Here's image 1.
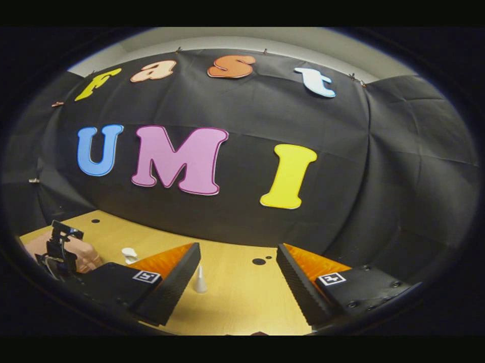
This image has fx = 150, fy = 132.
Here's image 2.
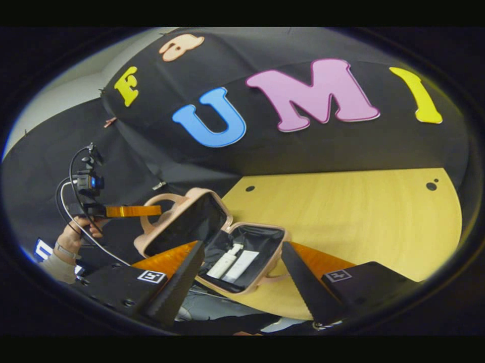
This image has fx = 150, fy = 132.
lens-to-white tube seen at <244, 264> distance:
41.0 cm
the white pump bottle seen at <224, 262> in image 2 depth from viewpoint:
42.1 cm
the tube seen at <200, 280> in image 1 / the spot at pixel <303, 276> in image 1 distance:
37.4 cm
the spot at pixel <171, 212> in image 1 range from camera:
59.8 cm
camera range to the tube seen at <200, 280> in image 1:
32.0 cm
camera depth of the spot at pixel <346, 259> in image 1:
55.3 cm
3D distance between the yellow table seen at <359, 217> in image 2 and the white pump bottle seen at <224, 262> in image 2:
49.6 cm
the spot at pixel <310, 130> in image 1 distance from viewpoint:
51.9 cm
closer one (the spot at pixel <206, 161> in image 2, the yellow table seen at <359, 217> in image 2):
The yellow table seen at <359, 217> in image 2
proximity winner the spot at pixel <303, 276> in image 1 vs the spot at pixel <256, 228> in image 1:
The spot at pixel <303, 276> in image 1
